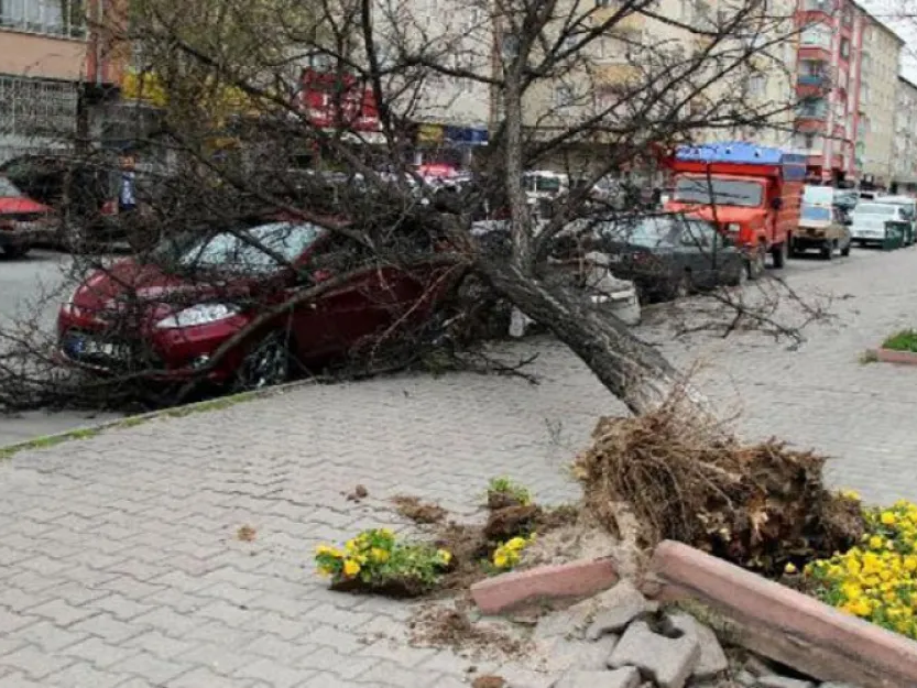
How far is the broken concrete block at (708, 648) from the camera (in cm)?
384.8
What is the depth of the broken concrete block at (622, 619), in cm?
399.2
